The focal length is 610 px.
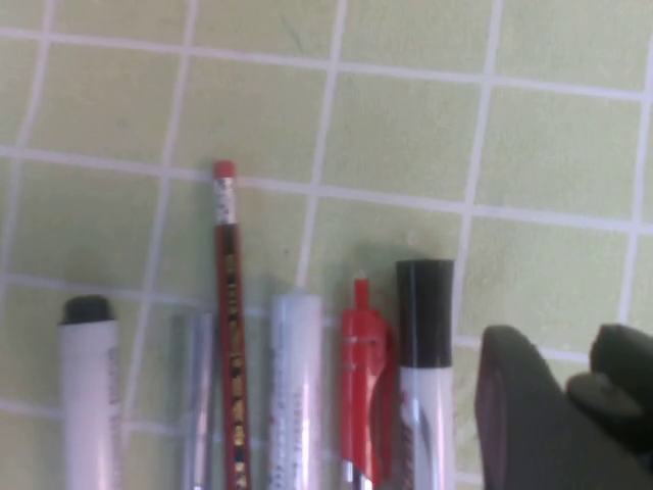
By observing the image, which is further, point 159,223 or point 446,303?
point 159,223

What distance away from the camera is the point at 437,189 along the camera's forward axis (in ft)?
0.63

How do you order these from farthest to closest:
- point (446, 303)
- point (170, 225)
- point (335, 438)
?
point (170, 225) → point (446, 303) → point (335, 438)

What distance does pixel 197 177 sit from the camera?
198mm

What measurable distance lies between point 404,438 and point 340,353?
3.48 inches

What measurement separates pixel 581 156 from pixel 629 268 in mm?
36

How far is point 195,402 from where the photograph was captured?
187 mm

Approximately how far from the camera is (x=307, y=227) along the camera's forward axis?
0.636 ft

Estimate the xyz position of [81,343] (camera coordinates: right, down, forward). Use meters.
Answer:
(-0.070, 0.027, 0.183)

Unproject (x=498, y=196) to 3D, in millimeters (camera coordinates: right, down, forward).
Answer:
(55, -17, 189)

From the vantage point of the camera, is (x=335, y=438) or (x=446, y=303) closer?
(x=335, y=438)

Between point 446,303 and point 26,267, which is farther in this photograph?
point 26,267

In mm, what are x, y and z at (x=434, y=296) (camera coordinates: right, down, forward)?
(33, 13, 175)

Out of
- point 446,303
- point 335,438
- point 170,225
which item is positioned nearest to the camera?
point 335,438

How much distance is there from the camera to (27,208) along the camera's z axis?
7.98 inches

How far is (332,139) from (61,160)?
0.291 feet

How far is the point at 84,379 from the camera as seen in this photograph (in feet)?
0.60

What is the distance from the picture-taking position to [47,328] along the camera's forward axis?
19.9 cm

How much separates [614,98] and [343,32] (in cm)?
8.5

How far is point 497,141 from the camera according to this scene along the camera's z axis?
19.0cm

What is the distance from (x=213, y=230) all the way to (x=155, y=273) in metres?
0.02

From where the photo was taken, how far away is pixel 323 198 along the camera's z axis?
194 mm
